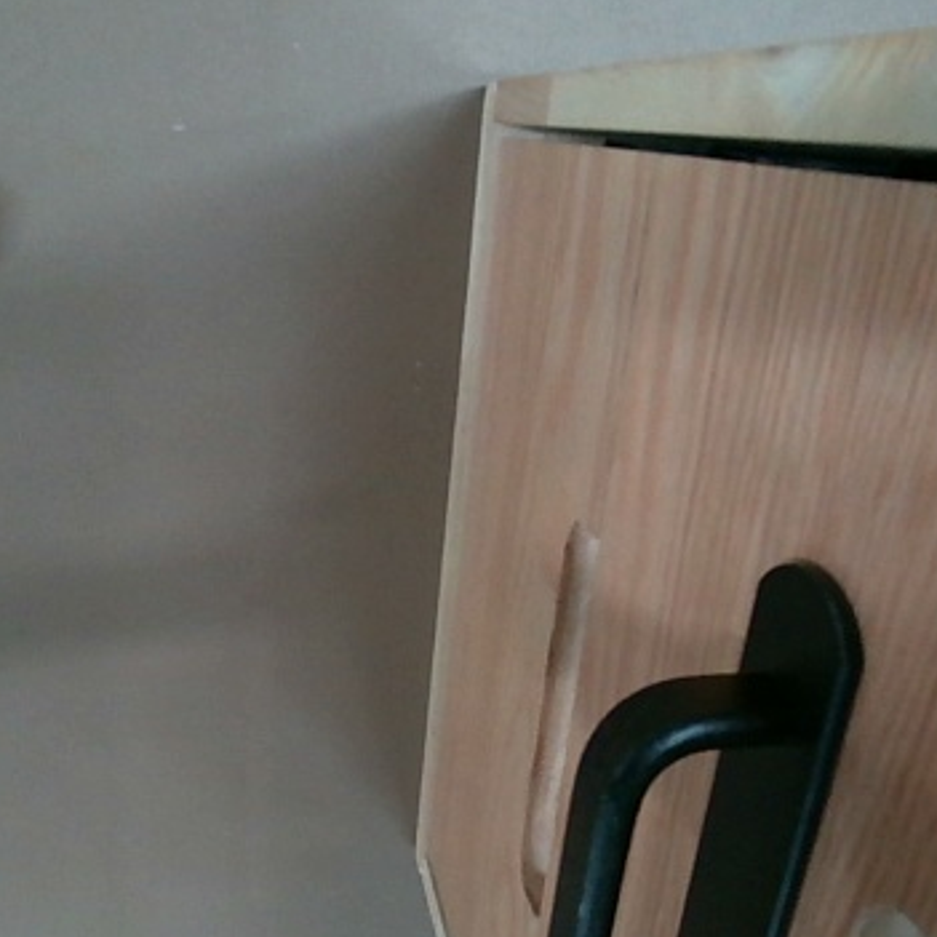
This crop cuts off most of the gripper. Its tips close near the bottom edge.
Relative to the gripper, the handle @ (x=609, y=850) is on the right.
From the lens, the handle @ (x=609, y=850) is about seventeen centimetres away.
